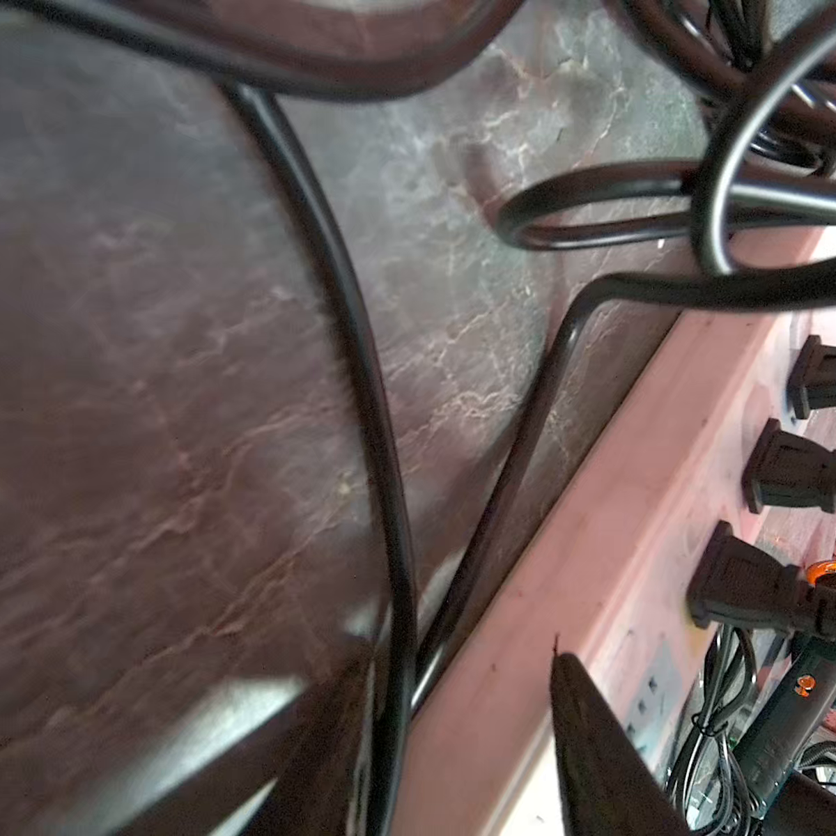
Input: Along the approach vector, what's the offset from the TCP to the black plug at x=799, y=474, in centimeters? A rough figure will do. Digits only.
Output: 6
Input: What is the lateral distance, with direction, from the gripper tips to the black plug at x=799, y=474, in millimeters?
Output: 105 right
